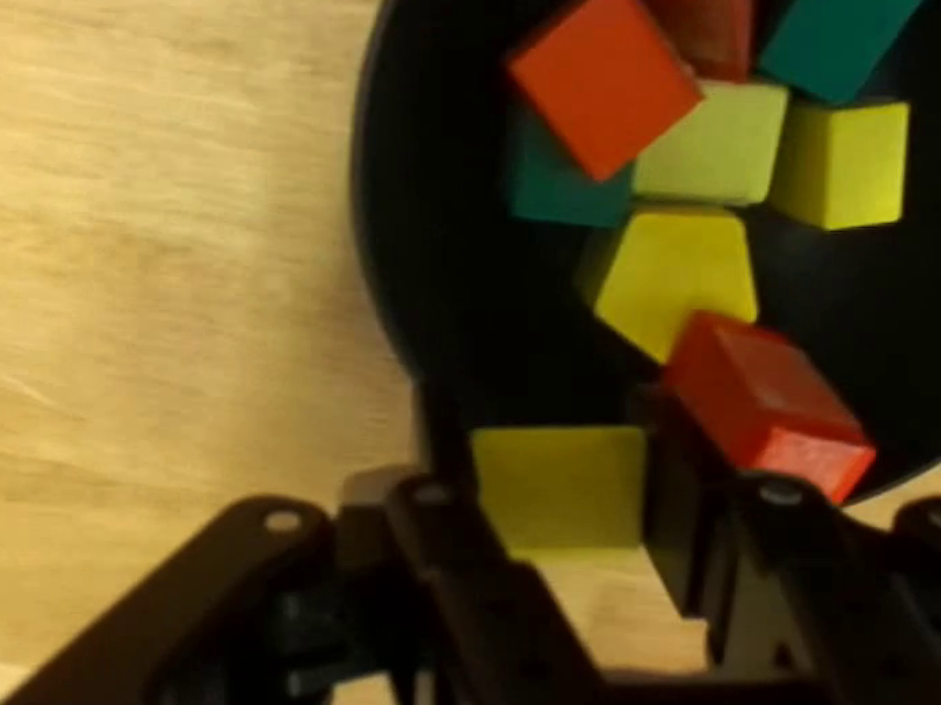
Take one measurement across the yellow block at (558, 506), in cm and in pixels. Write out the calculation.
True size ~ 1.9 cm
Edge pixels: (557, 428), (560, 552)
Apparent size = sqrt((560 - 557)**2 + (552 - 428)**2) = 124 px
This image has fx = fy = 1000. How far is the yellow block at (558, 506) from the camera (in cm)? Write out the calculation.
Depth = focal length * true size / apparent size = 1000 * 1.9 / 124 = 15.3 cm
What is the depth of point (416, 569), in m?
0.108
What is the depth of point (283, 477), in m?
0.304
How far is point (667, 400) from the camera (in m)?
0.159
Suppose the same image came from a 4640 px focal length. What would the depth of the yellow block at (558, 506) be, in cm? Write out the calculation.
Depth = focal length * true size / apparent size = 4640 * 1.9 / 124 = 71.1 cm
